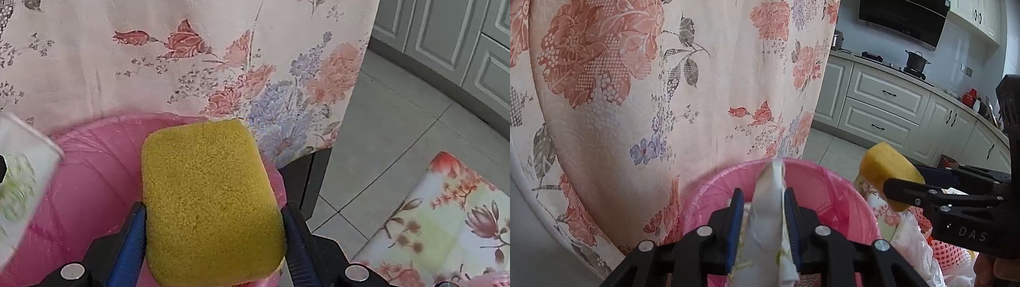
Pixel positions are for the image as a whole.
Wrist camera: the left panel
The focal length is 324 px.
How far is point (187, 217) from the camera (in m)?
0.108
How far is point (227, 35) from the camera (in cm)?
33.2
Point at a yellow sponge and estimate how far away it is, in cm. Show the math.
Position in the image: (211, 205)
Edge pixels: (146, 213), (275, 196)
Apparent size = √((275 − 146)² + (213 − 196)²) = 130 px
Actual size ≈ 4.6 cm
Depth = focal length × actual size / apparent size = 324 × 4.6 / 130 = 11.5 cm
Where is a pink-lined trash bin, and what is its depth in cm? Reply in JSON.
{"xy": [86, 137], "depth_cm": 30.2}
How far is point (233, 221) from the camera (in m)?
0.107
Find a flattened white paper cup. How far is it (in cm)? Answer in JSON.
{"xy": [12, 194], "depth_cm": 15.3}
